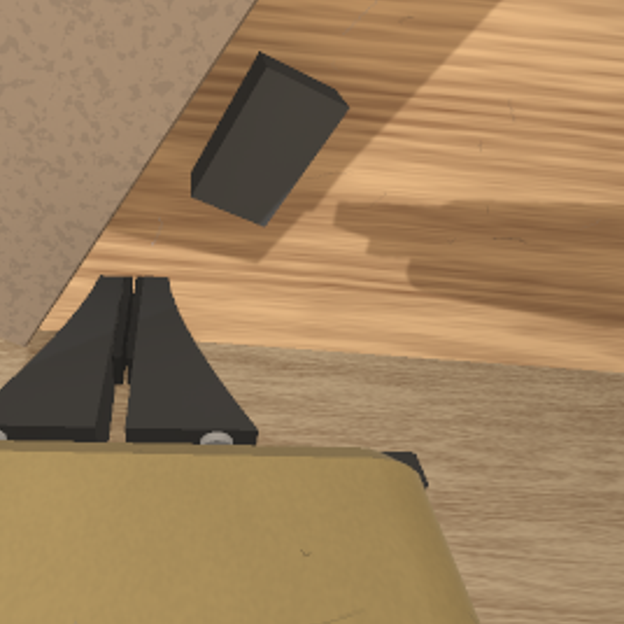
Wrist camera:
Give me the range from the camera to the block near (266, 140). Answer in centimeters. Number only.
13.8

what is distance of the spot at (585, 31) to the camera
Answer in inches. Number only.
6.0

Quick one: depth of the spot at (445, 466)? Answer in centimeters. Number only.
61.9

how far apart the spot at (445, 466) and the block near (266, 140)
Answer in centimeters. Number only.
53.8

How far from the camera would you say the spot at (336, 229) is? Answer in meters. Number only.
0.190

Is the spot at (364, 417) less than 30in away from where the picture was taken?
Yes

